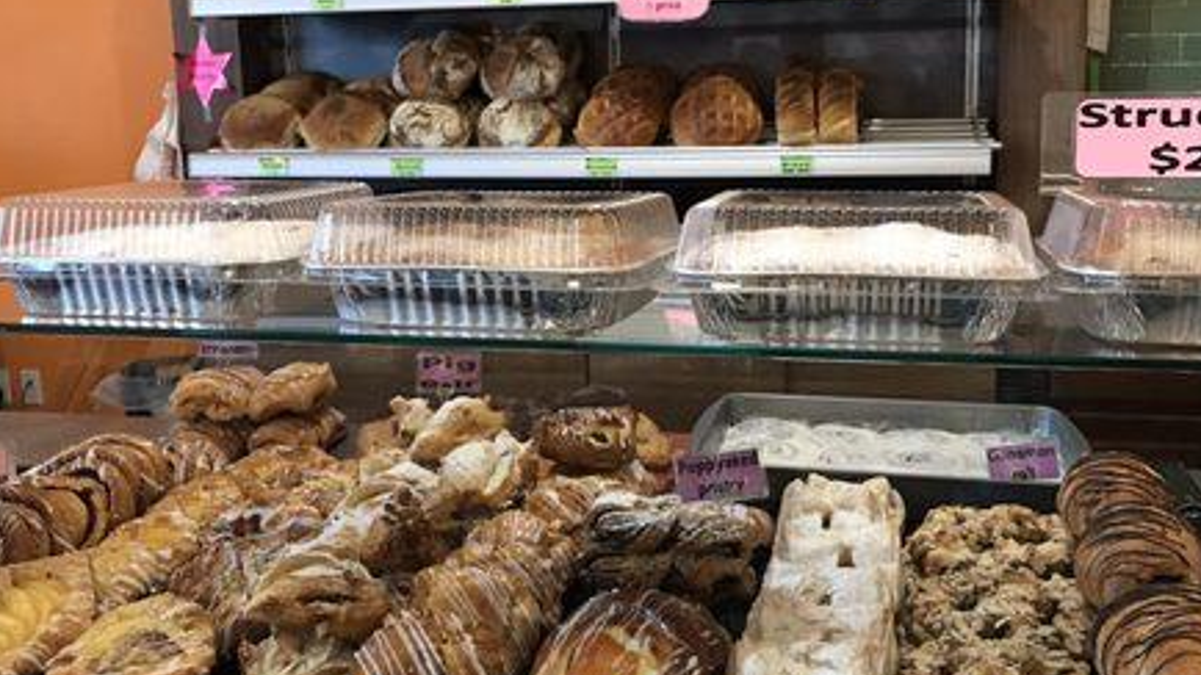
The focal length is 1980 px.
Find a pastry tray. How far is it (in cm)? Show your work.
Position in the image: (889, 419)
Edge pixels: (698, 424), (1086, 438)
Span in pixels = √((1086 - 698)² + (438 - 424)²) = 388 px
True span ≈ 37.7 cm
Depth = focal length × true span / span in pixels = 1980 × 37.7 / 388 = 192.4 cm
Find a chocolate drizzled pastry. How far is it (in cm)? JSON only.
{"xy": [1183, 657], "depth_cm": 117.0}
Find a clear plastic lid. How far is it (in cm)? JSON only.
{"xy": [161, 225], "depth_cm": 143.9}
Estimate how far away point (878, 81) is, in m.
2.775
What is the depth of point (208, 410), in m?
1.723
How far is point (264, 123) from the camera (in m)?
2.710
